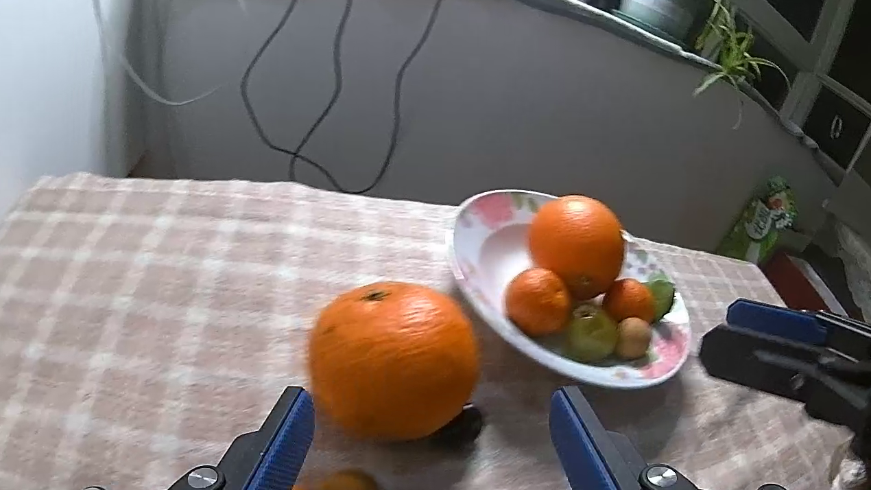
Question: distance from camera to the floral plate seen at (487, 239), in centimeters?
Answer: I'd estimate 29 cm.

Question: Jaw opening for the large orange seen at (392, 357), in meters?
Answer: Somewhere near 0.07 m.

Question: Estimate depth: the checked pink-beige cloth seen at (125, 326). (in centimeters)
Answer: Looks like 18 cm.

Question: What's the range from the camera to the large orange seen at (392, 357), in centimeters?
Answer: Its depth is about 15 cm.

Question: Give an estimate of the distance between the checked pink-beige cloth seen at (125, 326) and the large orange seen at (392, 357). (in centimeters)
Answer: approx 16 cm

